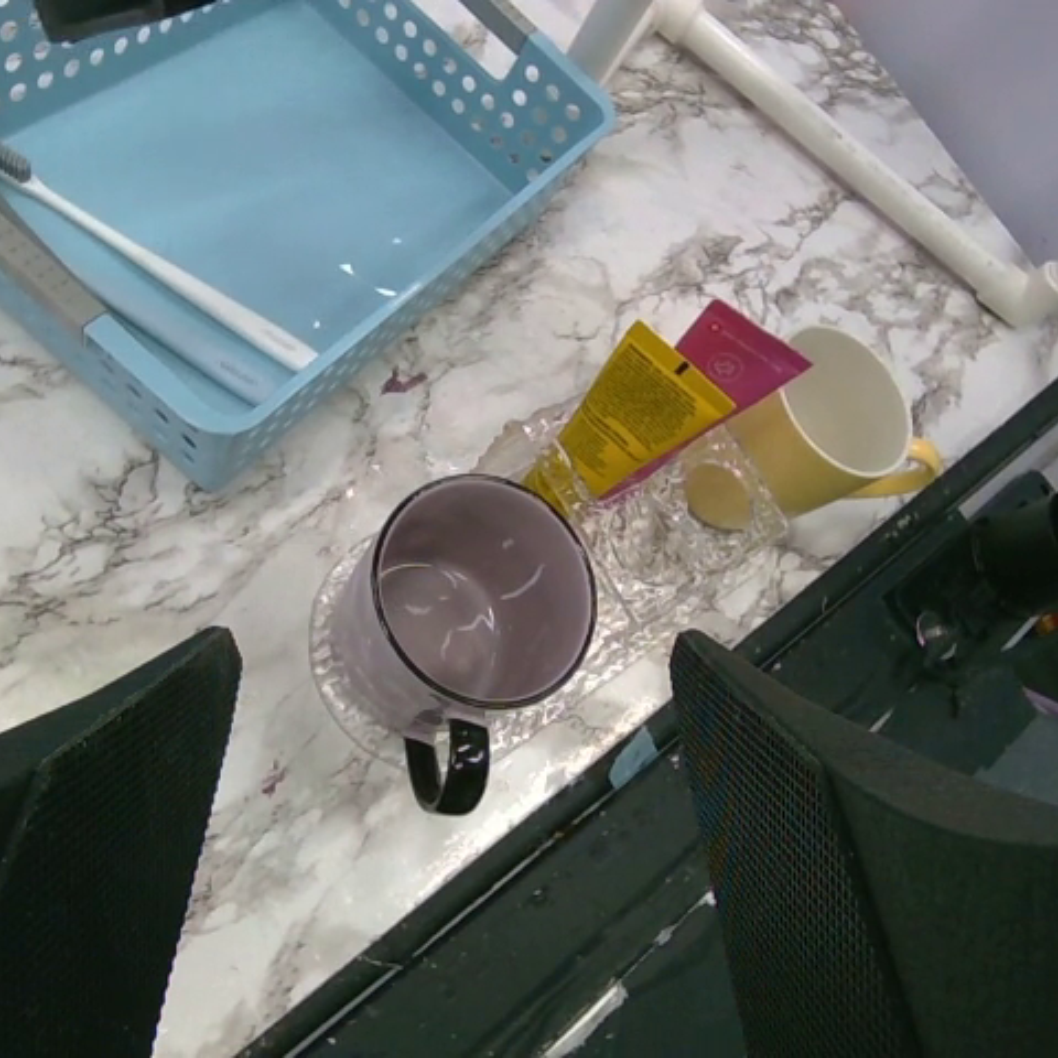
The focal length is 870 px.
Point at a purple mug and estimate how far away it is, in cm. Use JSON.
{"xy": [468, 607], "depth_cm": 39.5}
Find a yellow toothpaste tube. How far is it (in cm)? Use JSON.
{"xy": [649, 402], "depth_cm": 31.9}
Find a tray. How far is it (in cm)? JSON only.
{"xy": [320, 155], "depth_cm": 47.1}
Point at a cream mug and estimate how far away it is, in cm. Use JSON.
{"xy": [840, 406], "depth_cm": 44.1}
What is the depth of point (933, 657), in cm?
50.6
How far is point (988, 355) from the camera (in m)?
0.65
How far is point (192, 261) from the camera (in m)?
0.42
